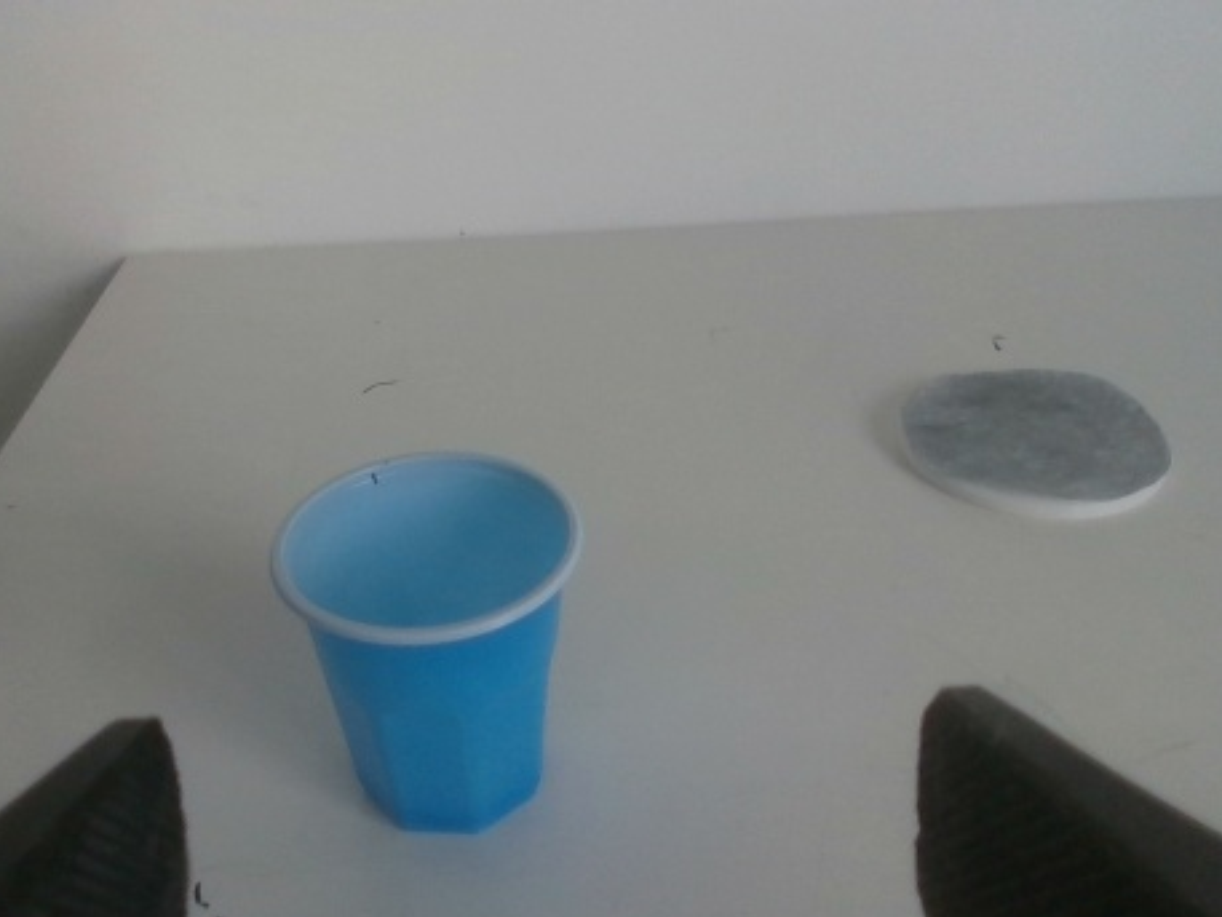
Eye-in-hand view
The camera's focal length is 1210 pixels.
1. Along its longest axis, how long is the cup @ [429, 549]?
I make the cup @ [429, 549] about 0.093 m.
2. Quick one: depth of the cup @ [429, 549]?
Maybe 0.332 m.
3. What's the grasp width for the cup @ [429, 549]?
Approximately 0.061 m.
